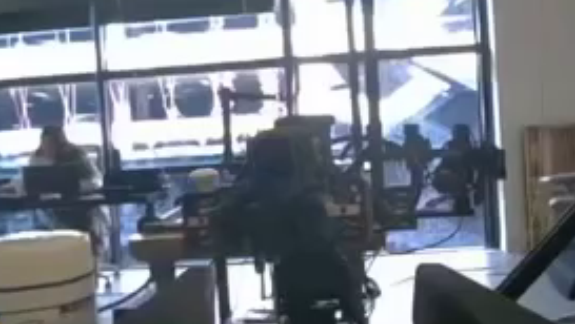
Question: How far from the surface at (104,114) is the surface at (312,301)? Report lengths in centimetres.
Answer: They're about 432 cm apart.

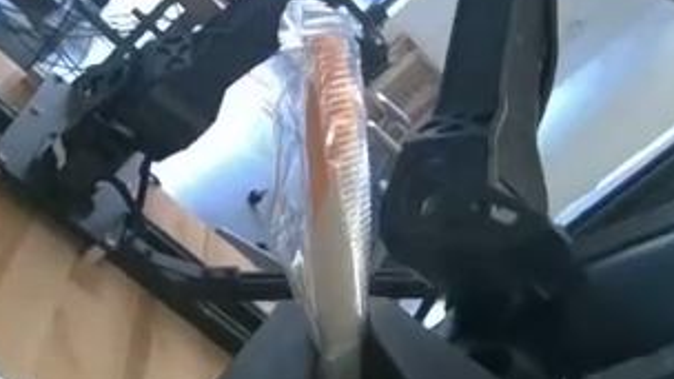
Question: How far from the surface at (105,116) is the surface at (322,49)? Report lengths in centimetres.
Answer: They're about 49 cm apart.

